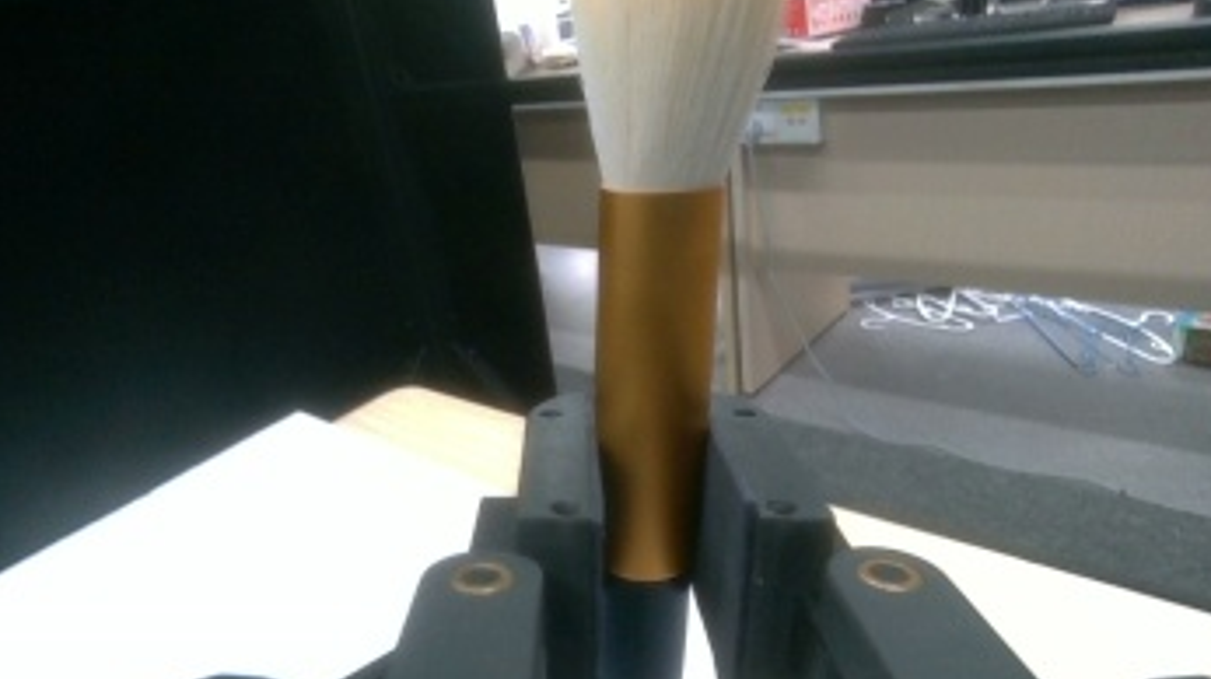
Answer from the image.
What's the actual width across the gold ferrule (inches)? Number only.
0.5
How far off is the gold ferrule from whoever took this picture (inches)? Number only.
3.4
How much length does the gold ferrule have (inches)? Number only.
1.9
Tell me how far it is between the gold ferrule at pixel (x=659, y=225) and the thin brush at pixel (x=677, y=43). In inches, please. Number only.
0.7
